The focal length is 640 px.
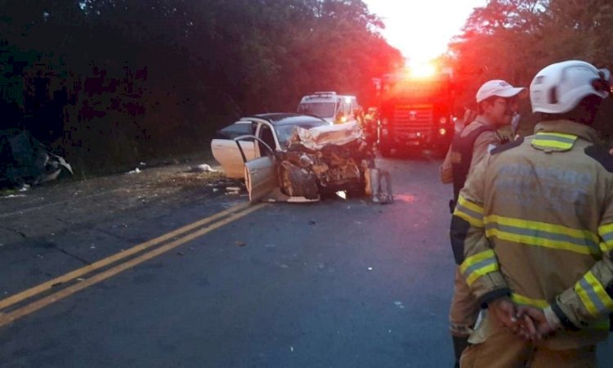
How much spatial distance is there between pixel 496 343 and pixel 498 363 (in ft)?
0.25

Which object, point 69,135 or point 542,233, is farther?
point 69,135

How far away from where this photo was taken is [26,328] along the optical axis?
17.0ft

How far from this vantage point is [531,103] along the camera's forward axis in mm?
2508

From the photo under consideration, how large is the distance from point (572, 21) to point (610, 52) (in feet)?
16.0

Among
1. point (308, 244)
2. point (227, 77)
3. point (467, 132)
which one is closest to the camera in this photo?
point (467, 132)

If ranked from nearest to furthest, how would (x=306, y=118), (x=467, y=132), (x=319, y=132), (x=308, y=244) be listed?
(x=467, y=132) < (x=308, y=244) < (x=319, y=132) < (x=306, y=118)

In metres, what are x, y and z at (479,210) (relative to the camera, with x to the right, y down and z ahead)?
(0.68, 0.10, 2.51)

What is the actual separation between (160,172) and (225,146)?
4.59 meters

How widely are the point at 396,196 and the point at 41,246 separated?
6.53m

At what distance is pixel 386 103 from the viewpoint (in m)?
20.6

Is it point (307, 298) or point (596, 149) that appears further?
point (307, 298)

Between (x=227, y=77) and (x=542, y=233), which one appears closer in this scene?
(x=542, y=233)

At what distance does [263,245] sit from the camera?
8.20m

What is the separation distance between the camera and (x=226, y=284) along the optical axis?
642cm

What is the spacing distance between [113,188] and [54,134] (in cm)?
751

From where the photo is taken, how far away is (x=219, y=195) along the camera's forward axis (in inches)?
505

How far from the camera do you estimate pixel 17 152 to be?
15.8 meters

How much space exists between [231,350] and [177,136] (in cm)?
2277

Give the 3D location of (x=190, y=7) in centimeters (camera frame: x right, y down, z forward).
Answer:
(-402, -607, 2216)

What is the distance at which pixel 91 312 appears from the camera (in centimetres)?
556

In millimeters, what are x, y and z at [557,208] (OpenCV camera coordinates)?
(889, 86, 2279)

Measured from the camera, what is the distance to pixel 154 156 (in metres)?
22.9
